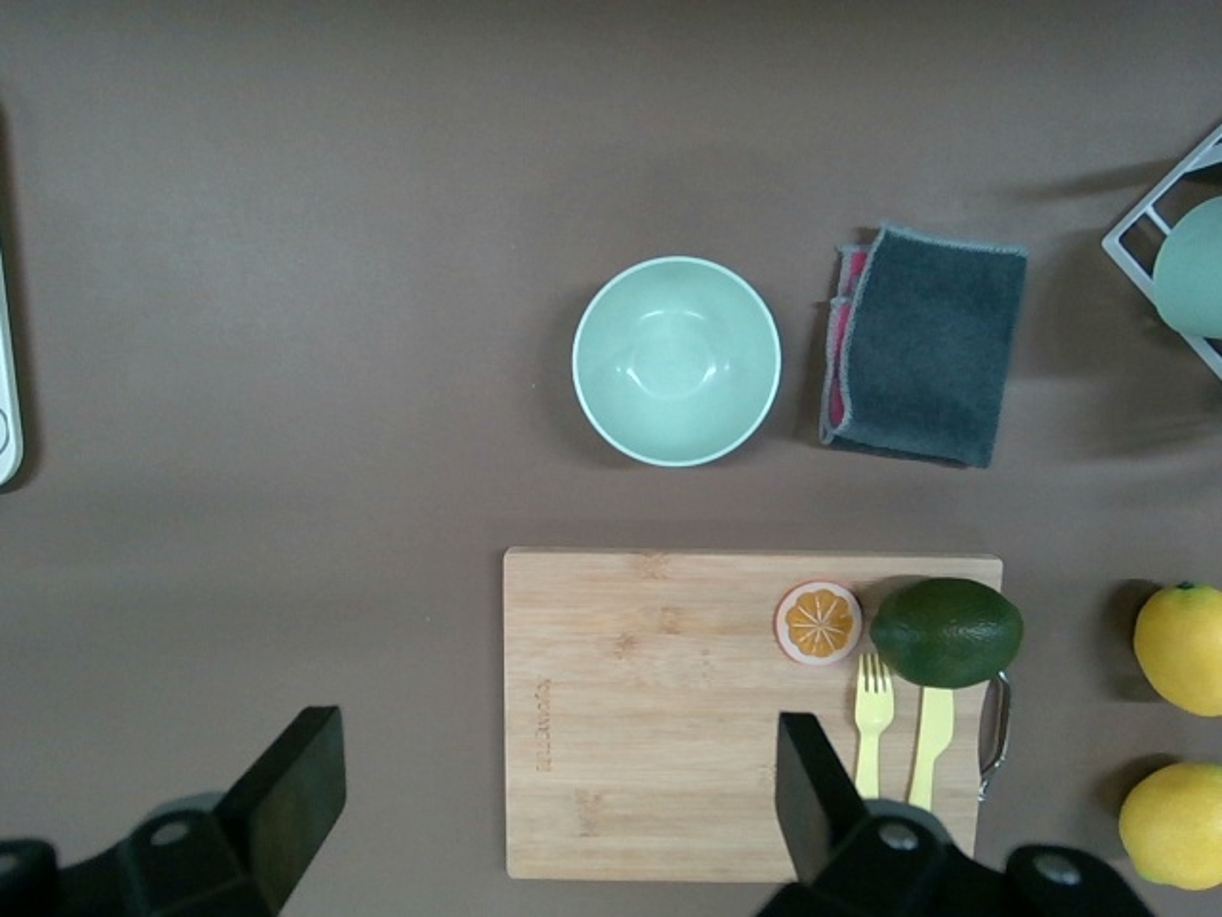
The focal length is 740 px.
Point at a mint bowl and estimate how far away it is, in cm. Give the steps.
Position in the image: (676, 344)
Edges: (676, 256), (676, 465)
Size in pixels = 465 - 256 = 209 px
True size ≈ 12.0 cm
Distance = focal length * true size / size in pixels = 740 * 12.0 / 209 = 42.5 cm
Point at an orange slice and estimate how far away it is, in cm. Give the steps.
Position in the image: (816, 621)
Edges: (774, 622), (862, 622)
Size in pixels = 862 - 774 = 88 px
True size ≈ 5.8 cm
Distance = focal length * true size / size in pixels = 740 * 5.8 / 88 = 48.8 cm
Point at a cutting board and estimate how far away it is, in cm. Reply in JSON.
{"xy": [652, 679], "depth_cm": 49.5}
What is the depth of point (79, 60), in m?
0.45
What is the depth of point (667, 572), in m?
0.48
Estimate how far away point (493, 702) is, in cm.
51.1
